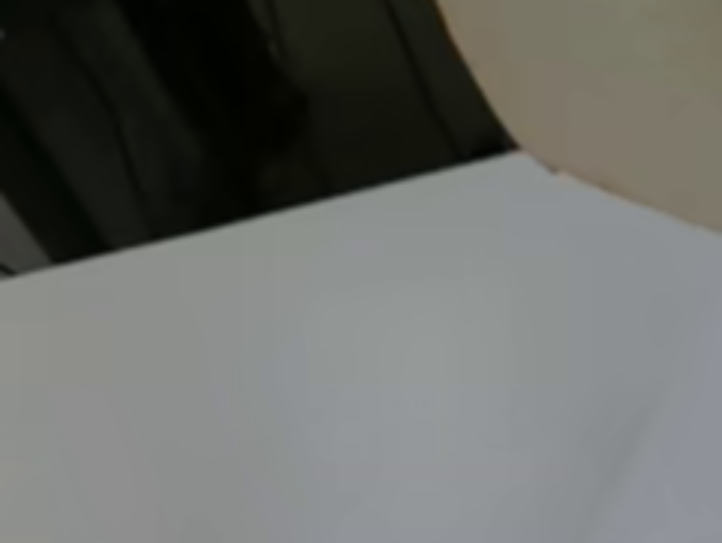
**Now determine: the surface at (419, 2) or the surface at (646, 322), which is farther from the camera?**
The surface at (419, 2).

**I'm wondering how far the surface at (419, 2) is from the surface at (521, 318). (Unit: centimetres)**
Approximately 193.2 centimeters.

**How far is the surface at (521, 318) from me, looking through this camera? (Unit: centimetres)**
Approximately 53.3 centimeters.

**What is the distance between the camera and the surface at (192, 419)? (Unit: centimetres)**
Approximately 55.7 centimeters.

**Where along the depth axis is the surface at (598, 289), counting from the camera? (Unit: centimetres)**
Approximately 52.9 centimeters.

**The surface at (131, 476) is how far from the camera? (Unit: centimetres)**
Approximately 54.6 centimeters.

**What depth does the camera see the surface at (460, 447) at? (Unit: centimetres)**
Approximately 49.4 centimeters.

